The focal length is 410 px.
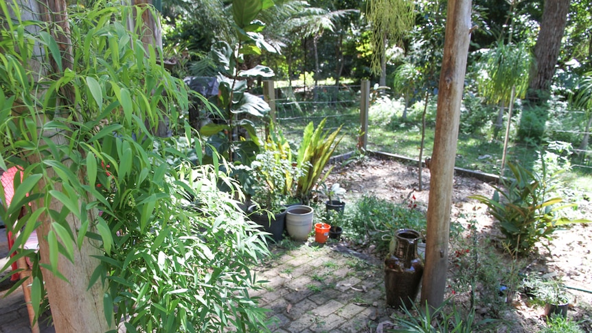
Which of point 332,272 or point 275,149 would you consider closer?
point 332,272

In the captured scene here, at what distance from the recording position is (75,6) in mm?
1051

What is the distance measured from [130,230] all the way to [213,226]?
0.27 m

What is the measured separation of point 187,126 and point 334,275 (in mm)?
2328

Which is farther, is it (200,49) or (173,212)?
(200,49)

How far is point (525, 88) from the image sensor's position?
6.81 metres

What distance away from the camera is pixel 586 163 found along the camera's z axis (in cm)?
602

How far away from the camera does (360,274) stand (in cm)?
316

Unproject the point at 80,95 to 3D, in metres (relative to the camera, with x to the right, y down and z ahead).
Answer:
(-0.49, -0.16, 0.92)

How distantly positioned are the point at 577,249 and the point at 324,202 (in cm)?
238

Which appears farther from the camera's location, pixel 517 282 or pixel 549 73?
pixel 549 73

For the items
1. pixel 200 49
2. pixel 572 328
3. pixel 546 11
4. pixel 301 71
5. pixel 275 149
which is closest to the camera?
pixel 572 328

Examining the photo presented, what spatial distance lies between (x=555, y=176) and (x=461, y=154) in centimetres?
278

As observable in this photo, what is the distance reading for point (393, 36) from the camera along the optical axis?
2797 mm

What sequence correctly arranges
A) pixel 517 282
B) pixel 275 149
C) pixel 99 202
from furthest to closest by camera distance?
pixel 275 149, pixel 517 282, pixel 99 202

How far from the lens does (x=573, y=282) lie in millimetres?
3102

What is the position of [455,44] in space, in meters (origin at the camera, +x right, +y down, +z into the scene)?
(0.87, -0.67, 2.23)

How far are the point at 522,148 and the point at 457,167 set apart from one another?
5.56 feet

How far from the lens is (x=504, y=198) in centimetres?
458

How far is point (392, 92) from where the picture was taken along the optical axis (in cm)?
1144

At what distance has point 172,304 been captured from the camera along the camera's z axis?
1.19 meters

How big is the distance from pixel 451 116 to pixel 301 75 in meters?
13.2

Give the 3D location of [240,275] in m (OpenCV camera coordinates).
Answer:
(-0.20, 0.39, 1.45)
